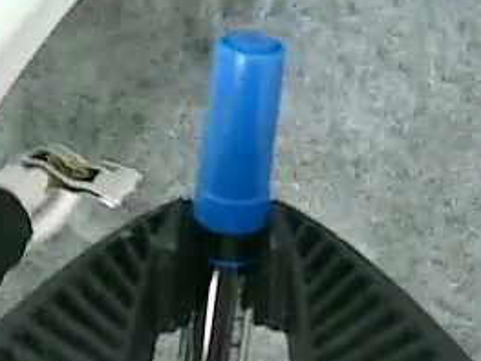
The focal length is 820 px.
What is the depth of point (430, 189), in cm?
26.6
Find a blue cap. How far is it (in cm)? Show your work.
Location: (233, 187)
Edge pixels: (204, 129), (275, 136)
Span in the image = sqrt((275 - 204)^2 + (136 - 129)^2) = 71 px
True span ≈ 1.1 cm
Depth = focal length * true span / span in the image = 820 * 1.1 / 71 = 12.7 cm
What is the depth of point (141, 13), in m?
0.261
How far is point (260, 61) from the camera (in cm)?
12.2
